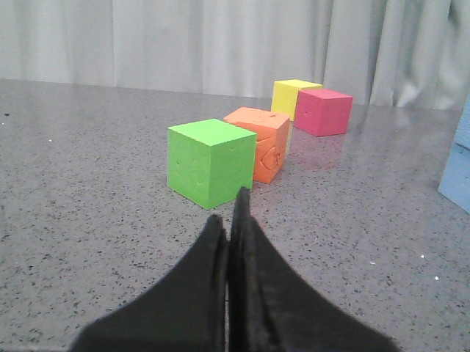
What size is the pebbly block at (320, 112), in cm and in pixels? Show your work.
True size ≈ 8.3 cm
Opposite edges: (296, 108), (349, 117)
Apparent size = √((349 - 296)² + (117 - 108)²) = 54 px
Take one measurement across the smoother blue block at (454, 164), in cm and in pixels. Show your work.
True size ≈ 6.0 cm
Opposite edges: (454, 143), (454, 202)
Apparent size = 202 - 143 = 59 px
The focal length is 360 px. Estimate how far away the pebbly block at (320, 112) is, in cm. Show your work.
Depth = focal length × true size / apparent size = 360 × 8.3 / 54 = 55.3 cm
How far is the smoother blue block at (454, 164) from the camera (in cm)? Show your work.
Depth = focal length × true size / apparent size = 360 × 6.0 / 59 = 36.6 cm
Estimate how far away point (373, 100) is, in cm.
78.9
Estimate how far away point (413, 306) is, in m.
0.229
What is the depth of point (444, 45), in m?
0.766
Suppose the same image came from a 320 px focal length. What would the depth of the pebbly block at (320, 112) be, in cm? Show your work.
Depth = focal length × true size / apparent size = 320 × 8.3 / 54 = 49.2 cm
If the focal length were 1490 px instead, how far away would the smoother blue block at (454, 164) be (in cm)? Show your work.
Depth = focal length × true size / apparent size = 1490 × 6.0 / 59 = 151.5 cm
